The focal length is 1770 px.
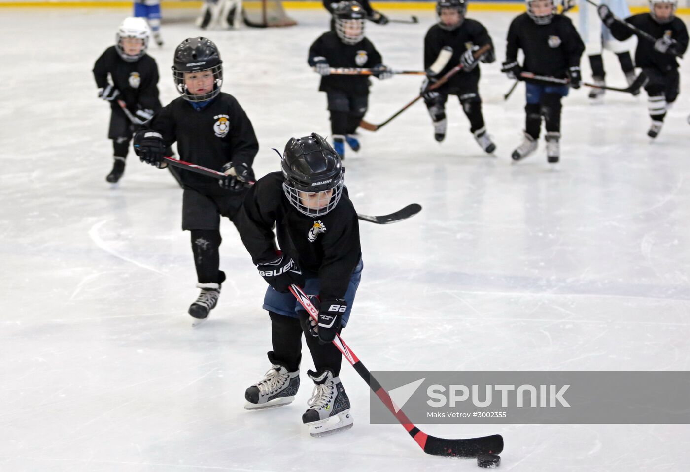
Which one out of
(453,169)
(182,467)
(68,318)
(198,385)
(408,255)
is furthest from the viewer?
(453,169)

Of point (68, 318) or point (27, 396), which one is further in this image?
point (68, 318)

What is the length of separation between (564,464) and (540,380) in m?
0.88

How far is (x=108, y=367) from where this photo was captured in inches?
211

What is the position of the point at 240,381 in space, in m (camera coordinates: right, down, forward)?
(-0.31, 0.43, 5.19)

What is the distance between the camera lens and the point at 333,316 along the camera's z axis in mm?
4367

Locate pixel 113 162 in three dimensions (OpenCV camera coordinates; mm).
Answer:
(-1345, -426, 10289)

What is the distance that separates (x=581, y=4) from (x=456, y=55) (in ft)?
13.2

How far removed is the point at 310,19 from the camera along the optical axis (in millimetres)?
22641

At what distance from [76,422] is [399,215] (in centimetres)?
121

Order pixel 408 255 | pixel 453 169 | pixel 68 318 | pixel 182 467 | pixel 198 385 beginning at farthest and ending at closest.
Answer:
pixel 453 169, pixel 408 255, pixel 68 318, pixel 198 385, pixel 182 467

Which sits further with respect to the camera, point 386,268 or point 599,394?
point 386,268

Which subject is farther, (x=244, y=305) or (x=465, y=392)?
(x=244, y=305)

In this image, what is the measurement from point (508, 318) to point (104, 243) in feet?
7.48

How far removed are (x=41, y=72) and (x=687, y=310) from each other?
1048 centimetres

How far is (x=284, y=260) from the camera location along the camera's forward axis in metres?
4.53

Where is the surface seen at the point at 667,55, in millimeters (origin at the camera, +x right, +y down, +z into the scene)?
(1934, -1084, 10633)

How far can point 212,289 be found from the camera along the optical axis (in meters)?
6.10

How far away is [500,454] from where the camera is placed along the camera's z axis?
14.3 ft

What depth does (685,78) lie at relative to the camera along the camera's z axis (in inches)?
576

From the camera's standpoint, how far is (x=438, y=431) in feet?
15.2

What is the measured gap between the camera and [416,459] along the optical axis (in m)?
4.36

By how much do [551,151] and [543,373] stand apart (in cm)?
473
